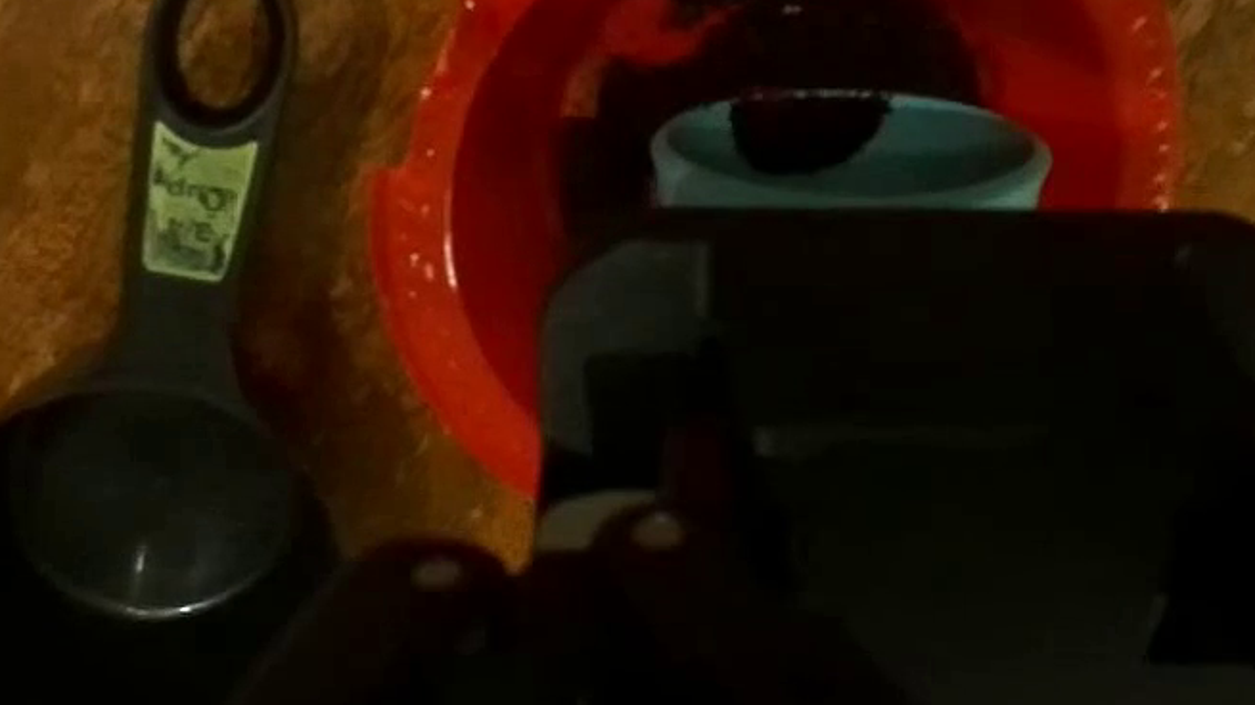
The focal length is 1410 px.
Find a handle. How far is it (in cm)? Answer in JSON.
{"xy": [204, 150], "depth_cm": 23.6}
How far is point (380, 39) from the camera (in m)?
0.269
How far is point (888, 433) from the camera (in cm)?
14.3
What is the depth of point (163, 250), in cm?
24.1
